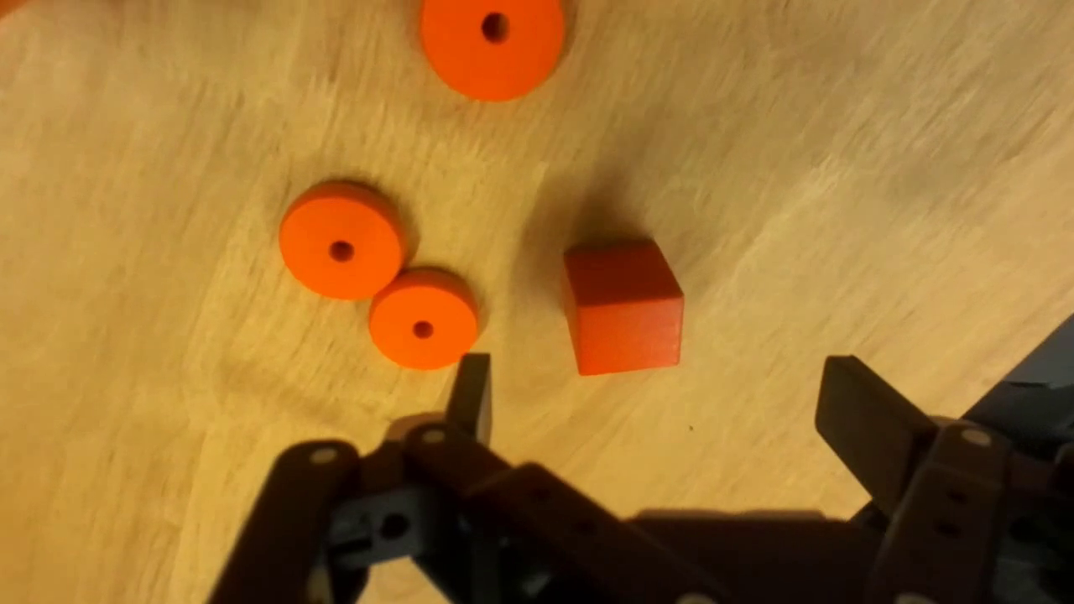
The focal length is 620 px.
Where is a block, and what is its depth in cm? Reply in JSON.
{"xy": [630, 335], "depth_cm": 18.3}
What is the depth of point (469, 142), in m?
0.181
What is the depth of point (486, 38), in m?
0.157
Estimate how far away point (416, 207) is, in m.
0.191
